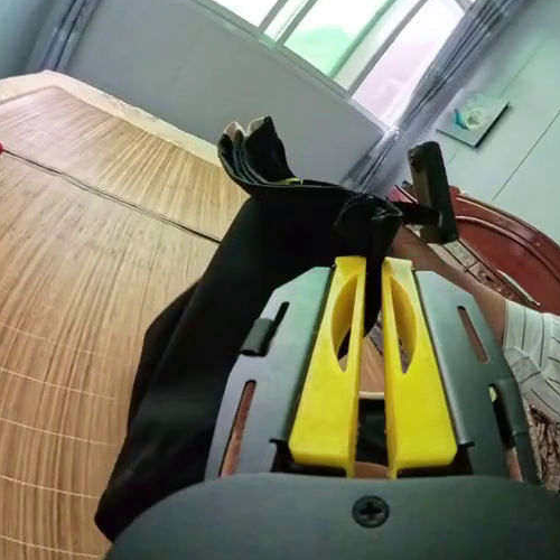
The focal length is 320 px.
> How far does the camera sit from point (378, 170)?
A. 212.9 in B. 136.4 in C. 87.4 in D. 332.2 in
B
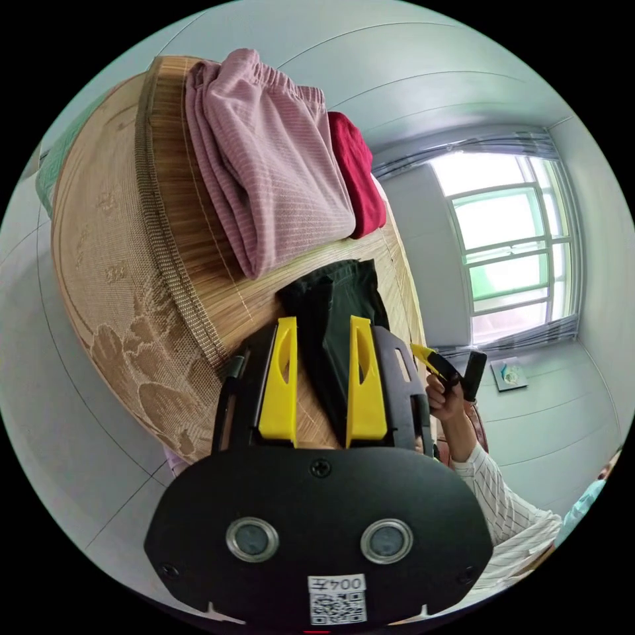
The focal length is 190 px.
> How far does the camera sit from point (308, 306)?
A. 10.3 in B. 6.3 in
A
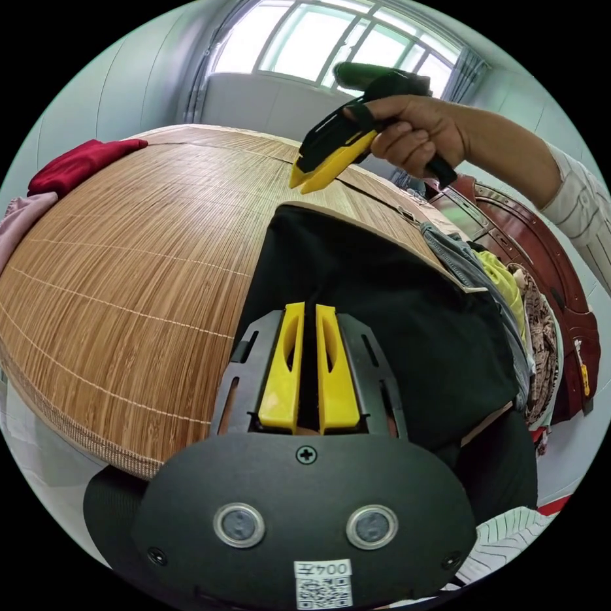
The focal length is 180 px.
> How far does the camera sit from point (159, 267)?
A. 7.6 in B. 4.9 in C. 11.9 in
A
